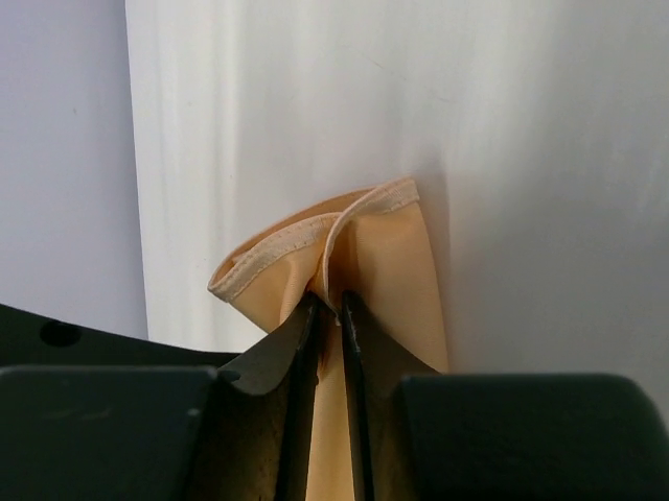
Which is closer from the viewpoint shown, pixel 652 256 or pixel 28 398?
pixel 28 398

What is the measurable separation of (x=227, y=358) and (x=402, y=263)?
6.3cm

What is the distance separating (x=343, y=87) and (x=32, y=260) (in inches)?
18.68

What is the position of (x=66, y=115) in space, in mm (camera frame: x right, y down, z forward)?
(-292, -146, 438)

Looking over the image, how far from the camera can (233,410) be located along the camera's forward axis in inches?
1.71

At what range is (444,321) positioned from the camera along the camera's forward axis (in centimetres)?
12.0

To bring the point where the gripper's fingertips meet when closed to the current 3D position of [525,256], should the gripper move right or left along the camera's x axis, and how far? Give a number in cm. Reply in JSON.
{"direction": "right", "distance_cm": 4.8}

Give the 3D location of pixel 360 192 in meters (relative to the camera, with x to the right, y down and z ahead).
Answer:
(0.008, -0.019, 0.135)

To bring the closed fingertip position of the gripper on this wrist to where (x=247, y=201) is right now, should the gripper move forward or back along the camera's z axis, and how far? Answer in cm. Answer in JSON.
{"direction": "forward", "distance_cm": 7.5}

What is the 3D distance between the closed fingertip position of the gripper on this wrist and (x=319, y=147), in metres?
0.059

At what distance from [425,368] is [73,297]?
539mm

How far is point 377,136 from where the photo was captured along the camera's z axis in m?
0.133

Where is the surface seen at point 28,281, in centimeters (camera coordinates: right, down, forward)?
(-35.2, 3.6, 46.4)

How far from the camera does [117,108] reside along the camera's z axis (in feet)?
1.524

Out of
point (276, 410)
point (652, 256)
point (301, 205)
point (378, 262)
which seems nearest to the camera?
point (276, 410)

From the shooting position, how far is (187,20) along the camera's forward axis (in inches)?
10.50

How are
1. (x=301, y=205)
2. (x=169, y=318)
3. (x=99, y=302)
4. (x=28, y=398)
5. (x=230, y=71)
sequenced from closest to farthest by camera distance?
(x=28, y=398)
(x=301, y=205)
(x=230, y=71)
(x=169, y=318)
(x=99, y=302)

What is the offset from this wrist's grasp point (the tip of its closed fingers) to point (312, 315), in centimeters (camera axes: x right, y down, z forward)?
(-0.4, 0.1, -3.2)

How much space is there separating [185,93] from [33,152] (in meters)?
0.258

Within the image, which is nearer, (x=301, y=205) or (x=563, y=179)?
(x=563, y=179)

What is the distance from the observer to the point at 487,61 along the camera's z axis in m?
0.098

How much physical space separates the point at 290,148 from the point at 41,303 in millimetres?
457

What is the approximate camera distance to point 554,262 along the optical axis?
0.299 ft

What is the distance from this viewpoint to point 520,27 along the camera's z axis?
3.57 inches

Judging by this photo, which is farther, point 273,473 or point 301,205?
point 301,205

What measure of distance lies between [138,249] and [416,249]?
491 millimetres

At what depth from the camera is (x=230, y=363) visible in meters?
0.084
